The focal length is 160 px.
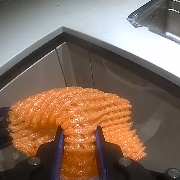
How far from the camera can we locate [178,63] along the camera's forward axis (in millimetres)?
252

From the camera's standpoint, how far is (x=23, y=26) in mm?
399

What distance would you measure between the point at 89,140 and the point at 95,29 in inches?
11.21

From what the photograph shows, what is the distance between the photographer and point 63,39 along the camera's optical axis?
40.4cm

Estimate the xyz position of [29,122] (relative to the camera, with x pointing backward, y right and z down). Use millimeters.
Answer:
(-122, -49, 26)

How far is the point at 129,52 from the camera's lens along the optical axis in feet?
0.922

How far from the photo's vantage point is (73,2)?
0.471m

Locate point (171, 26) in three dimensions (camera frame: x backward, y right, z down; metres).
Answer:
(-0.614, 0.365, -0.281)

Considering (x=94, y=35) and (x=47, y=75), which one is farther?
(x=47, y=75)

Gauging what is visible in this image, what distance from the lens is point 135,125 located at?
0.441 meters

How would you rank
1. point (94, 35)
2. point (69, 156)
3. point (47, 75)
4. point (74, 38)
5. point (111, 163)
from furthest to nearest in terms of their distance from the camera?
point (47, 75), point (74, 38), point (94, 35), point (69, 156), point (111, 163)

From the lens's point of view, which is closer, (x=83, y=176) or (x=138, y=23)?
(x=83, y=176)

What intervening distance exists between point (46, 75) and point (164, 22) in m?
0.525

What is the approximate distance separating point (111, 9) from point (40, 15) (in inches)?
8.26

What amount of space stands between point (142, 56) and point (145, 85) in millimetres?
74

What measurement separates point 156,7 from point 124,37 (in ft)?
0.878

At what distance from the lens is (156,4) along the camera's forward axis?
442 mm

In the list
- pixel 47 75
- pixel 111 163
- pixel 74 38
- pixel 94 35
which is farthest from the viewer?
pixel 47 75

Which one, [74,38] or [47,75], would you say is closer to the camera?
[74,38]

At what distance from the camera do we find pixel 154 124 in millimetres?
376

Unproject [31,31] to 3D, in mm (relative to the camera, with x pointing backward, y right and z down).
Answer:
(-370, -146, -150)

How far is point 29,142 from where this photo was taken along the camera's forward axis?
11.8cm

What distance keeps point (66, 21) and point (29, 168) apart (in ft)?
1.247
